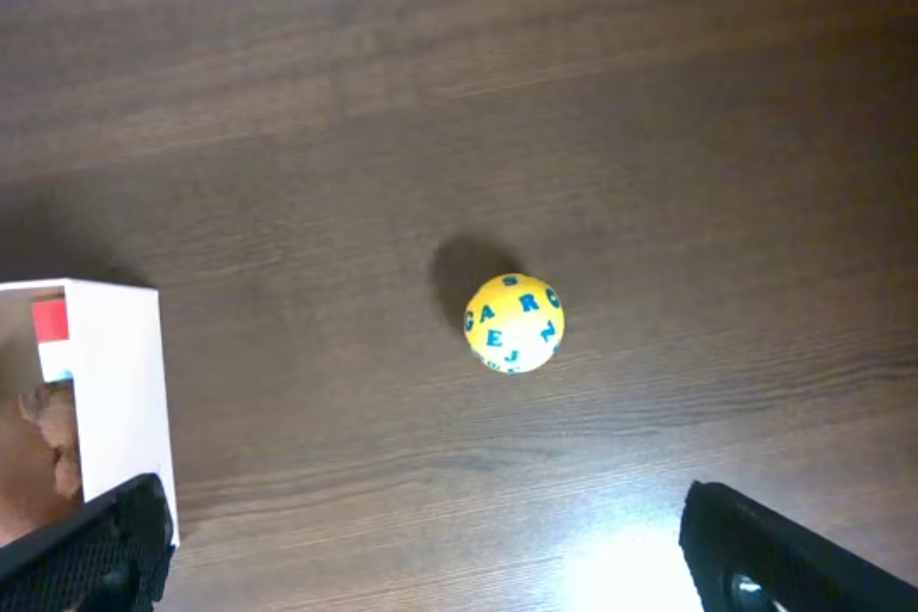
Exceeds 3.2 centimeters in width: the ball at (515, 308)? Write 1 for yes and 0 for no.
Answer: 1
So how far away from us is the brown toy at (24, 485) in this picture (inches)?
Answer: 12.9 inches.
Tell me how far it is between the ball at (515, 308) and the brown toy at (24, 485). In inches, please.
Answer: 12.4 inches.
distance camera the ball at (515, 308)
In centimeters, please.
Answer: 34.5 centimeters.
